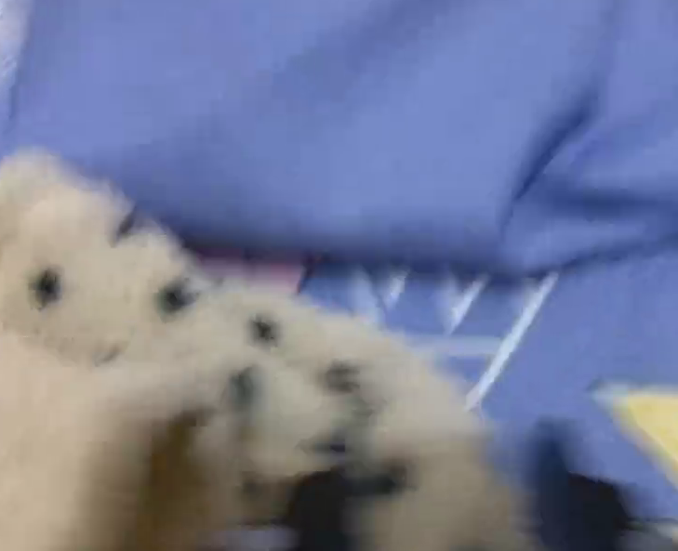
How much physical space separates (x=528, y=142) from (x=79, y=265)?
0.118 metres

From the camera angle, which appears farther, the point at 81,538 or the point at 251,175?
the point at 251,175

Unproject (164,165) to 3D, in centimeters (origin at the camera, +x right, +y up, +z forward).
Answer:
(-5.4, 3.3, 16.7)

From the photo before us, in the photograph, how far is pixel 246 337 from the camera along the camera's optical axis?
0.124m

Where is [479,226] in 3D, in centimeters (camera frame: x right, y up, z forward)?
(3.5, 1.3, 14.1)

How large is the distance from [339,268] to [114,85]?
10.7 cm

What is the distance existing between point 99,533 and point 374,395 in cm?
6.1

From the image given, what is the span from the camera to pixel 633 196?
0.139 m

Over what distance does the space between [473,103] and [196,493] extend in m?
0.116

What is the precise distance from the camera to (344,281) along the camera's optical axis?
15.3 centimetres

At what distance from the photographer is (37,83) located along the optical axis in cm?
19.8

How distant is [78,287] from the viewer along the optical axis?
0.127 m

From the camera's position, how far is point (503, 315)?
142mm

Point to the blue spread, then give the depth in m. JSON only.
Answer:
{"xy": [357, 85], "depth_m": 0.155}

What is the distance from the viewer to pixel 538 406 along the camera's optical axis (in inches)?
5.48

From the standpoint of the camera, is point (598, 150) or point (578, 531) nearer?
point (578, 531)

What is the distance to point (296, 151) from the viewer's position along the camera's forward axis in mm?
155

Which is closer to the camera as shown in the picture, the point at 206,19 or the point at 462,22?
the point at 462,22
